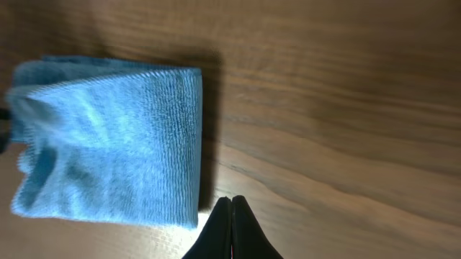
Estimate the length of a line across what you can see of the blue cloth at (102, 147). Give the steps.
True size ≈ 12.5 cm
Edges: (98, 221), (108, 59)
Size in pixels = √((108 - 98)² + (221 - 59)²) = 162 px
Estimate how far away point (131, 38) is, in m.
0.188
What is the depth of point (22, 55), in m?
0.218
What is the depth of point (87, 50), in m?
0.200
